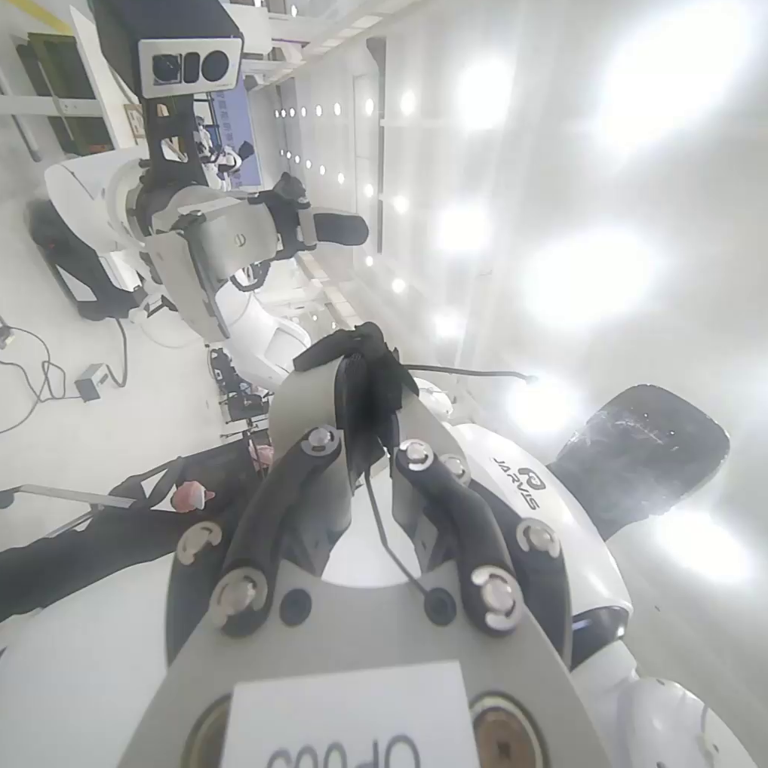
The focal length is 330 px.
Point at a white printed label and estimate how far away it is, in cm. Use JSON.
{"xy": [353, 716], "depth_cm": 4.8}
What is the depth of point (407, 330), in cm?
633.5
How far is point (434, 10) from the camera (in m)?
4.206
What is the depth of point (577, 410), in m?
4.213
